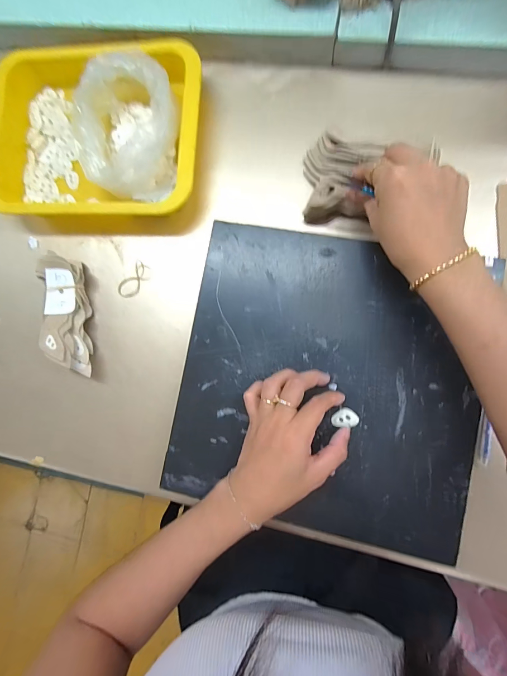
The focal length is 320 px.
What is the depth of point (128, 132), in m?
0.34
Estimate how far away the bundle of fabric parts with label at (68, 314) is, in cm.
37.7
